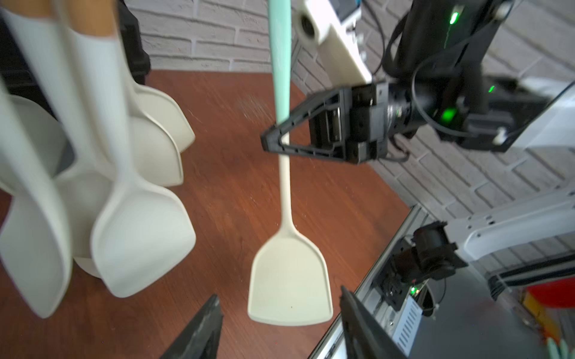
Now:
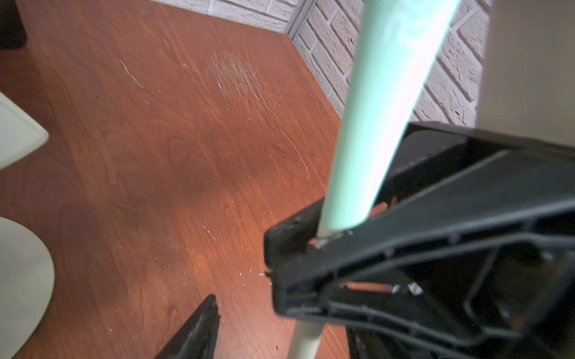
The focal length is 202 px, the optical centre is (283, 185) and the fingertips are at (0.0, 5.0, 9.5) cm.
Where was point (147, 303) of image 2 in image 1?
[228, 235]
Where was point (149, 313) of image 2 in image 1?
[230, 240]
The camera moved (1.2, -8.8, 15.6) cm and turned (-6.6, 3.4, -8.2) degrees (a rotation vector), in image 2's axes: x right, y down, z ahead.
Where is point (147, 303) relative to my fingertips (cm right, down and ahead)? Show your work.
Same point in image 1: (228, 235)
Lens distortion: small
Corrected for the turn = (228, 235) rotated by (6.6, -3.4, 8.2) degrees = (211, 203)
Parallax in y = 203 - 303 = -100 px
Pixels from centre = 203 - 185 = 18 px
Depth = (focal length · move down - pixels from centre · move ahead) / parallax = (202 · (-8.8) - 18 · 15.6) / (-100) = (-1777.6 - 280.8) / (-100) = -2058.4 / (-100) = 20.6 cm
Right of the camera ≈ -13.9 cm
Down from the camera ≈ 11.3 cm
From the fingertips = (right, down, depth) - fingertips = (-13.9, 11.3, 20.6) - (0.0, 5.0, 9.5) = (-13.9, 6.3, 11.1) cm
If I closed now, would that point be between the fingertips? no
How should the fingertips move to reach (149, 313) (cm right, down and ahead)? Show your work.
Same point in image 1: (230, 240)
Lens distortion: small
Corrected for the turn = (230, 240) rotated by (6.6, -3.4, 8.2) degrees = (213, 208)
Parallax in y = 208 - 313 = -105 px
Pixels from centre = 208 - 185 = 23 px
Depth = (focal length · move down - pixels from centre · move ahead) / parallax = (202 · (-8.8) - 23 · 15.6) / (-105) = (-1777.6 - 358.8) / (-105) = -2136.4 / (-105) = 20.3 cm
Right of the camera ≈ -13.4 cm
Down from the camera ≈ 12.1 cm
From the fingertips = (right, down, depth) - fingertips = (-13.4, 12.1, 20.3) - (0.0, 5.0, 9.5) = (-13.4, 7.1, 10.8) cm
If I closed now, would that point be between the fingertips? no
